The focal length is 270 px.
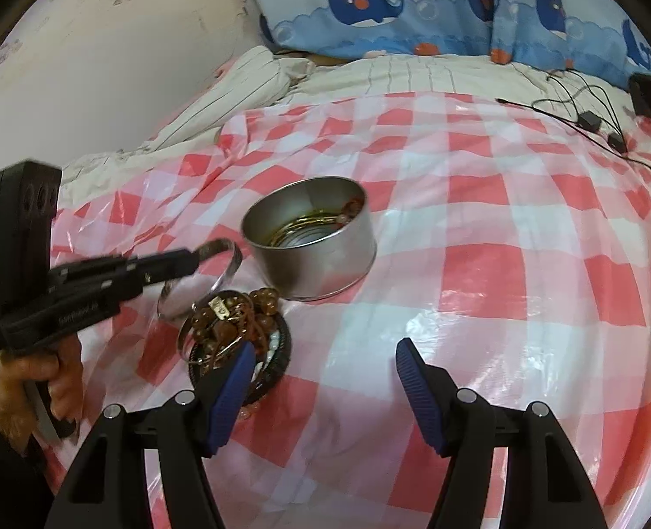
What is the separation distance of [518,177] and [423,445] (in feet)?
0.789

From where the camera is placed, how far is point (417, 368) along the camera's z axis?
0.092m

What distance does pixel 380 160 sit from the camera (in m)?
0.296

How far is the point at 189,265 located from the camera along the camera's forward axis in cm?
17.3

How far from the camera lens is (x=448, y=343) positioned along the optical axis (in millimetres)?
132

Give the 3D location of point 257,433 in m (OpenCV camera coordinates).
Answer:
(-0.040, 0.098, 0.131)

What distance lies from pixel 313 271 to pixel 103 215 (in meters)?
0.424

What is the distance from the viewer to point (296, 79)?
75.5cm

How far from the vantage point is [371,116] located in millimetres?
412

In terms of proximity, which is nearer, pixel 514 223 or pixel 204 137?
pixel 514 223

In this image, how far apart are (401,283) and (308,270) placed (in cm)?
6.2

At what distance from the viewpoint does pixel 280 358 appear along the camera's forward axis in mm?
155

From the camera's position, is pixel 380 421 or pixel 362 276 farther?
pixel 362 276

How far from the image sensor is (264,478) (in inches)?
4.24

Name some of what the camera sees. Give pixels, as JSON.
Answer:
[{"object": "round tin", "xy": [311, 239]}]

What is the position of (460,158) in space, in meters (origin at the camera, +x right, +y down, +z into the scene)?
(0.151, -0.121, 0.257)

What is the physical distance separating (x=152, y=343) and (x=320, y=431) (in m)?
0.159

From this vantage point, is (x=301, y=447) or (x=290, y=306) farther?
(x=290, y=306)
